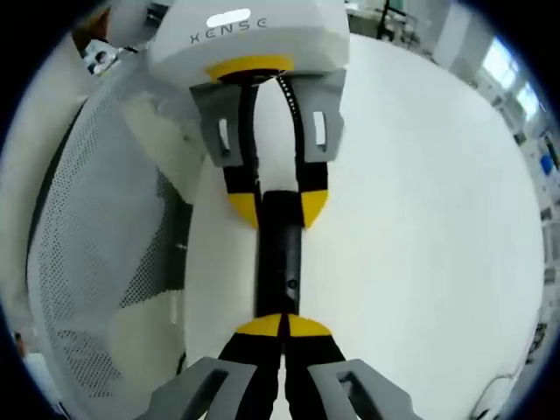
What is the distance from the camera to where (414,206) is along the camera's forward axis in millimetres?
173

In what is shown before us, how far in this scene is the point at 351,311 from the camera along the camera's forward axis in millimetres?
153

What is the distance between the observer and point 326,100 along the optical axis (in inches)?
3.55

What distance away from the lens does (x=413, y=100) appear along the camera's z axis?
22.0 centimetres

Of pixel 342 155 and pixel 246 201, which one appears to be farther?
pixel 342 155

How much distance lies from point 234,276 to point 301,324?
0.096 metres

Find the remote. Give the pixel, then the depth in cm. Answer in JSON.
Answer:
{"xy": [278, 254], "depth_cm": 15.1}

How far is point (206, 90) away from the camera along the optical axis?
0.088 meters

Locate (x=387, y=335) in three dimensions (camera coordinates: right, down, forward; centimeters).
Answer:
(10.9, 11.4, 14.3)

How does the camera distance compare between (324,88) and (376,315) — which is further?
(376,315)

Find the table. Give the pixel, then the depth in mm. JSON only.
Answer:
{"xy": [420, 220], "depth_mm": 169}

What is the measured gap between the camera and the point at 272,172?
0.190 m

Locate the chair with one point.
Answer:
(96, 227)

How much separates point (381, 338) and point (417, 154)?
0.233 m

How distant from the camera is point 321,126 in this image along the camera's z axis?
0.663 feet

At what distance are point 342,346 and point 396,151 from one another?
0.771 feet

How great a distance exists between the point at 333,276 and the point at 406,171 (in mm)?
157

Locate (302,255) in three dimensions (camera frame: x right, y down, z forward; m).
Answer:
(0.020, 0.029, 0.168)

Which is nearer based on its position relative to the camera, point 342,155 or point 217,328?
point 217,328

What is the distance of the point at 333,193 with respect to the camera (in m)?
0.181
